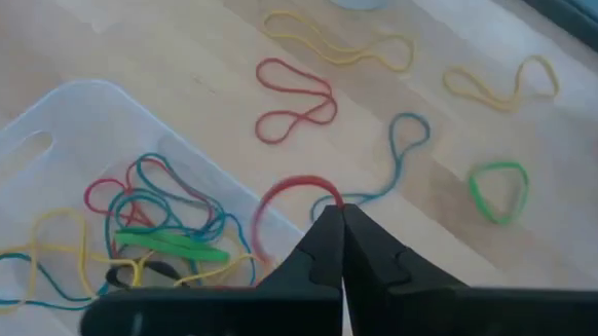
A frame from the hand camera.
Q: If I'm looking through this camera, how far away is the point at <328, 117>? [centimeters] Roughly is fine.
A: 29 cm.
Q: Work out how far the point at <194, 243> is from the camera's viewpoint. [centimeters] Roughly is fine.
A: 23 cm.
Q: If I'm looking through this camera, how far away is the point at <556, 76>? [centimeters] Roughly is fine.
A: 35 cm.
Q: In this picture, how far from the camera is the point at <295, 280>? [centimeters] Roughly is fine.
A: 6 cm.
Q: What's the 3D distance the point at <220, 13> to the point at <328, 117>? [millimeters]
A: 136 mm.
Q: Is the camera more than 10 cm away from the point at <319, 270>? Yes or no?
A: No.
